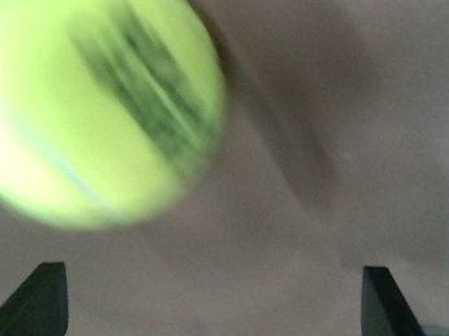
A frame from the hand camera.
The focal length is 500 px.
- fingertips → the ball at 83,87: 3 inches
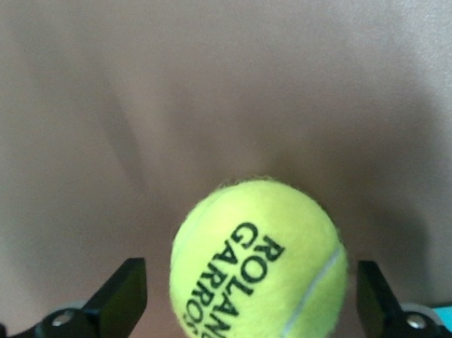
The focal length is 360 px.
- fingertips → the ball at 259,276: 2 inches
